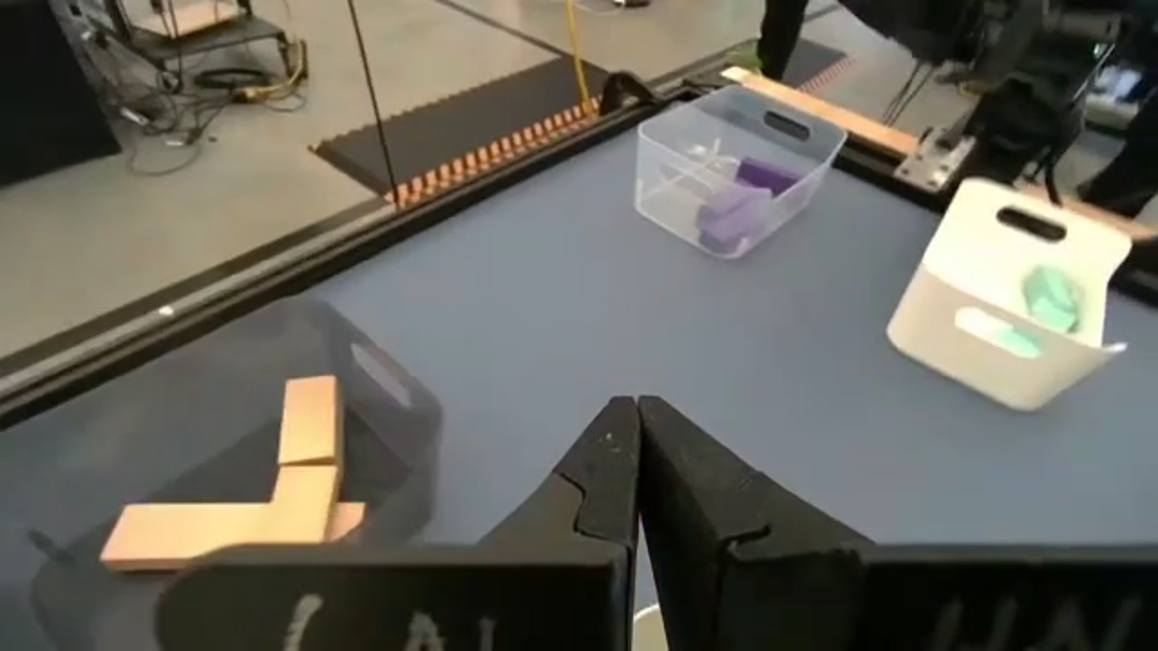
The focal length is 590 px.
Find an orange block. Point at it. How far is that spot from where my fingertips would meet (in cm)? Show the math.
Where the fingertips would meet: pixel (637, 433), depth ~ 11.0 cm
Orange block: pixel (312, 409), depth ~ 34.2 cm
Forward = object depth - fingertip depth = 34.2 - 11.0 = 23.2 cm
Right of the fingertips ~ -16.9 cm
Down from the fingertips ~ 2.7 cm
Total distance = sqrt(forward**2 + right**2 + down**2) = sqrt(23.2**2 + (-16.9)**2 + 2.7**2) = 28.8 cm
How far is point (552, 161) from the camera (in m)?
0.628
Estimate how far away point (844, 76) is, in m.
2.899
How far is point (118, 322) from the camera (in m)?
1.500
